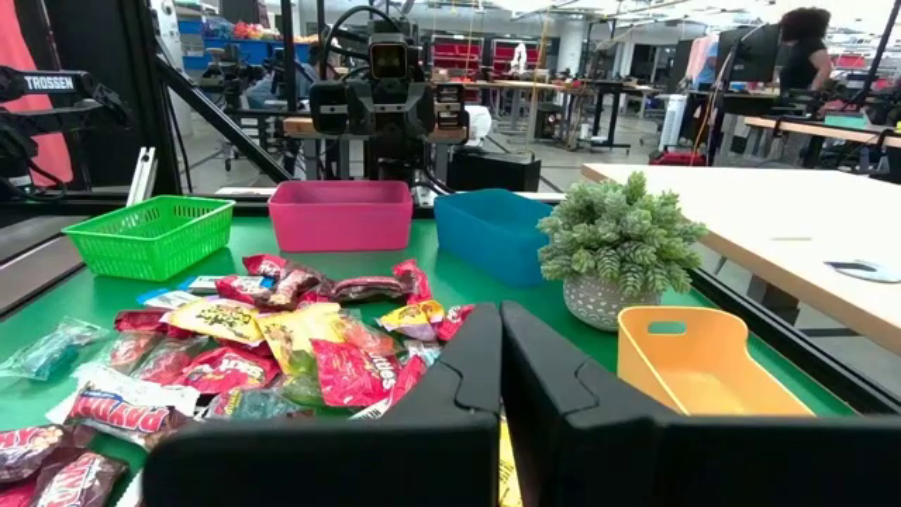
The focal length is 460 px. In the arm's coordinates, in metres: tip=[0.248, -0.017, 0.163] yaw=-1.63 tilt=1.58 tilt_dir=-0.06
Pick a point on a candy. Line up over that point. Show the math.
Candy: pixel (282, 351)
Going straight down, the gripper lands: below the image
Offset right in the image ≈ -0.135 m
Offset up in the image ≈ 0.220 m
Image right, in the arm's axes = (cos(yaw), sin(yaw)) = (cos(-1.63), sin(-1.63)) = (-0.059, -0.998)
Image up, in the arm's axes = (-sin(yaw), cos(yaw)) = (0.998, -0.059)
Move = offset right × image right + offset up × image up = -0.135 × (-0.059, -0.998) + 0.220 × (0.998, -0.059) = (0.228, 0.122) m
New position = tip + move = (0.248, -0.017) + (0.228, 0.122) = (0.476, 0.105) m
Distance to move = √(0.228² + 0.122²) = 0.259 m
Already lined up (within 0.02 m)? 0.259 ≥ 0.02, so no
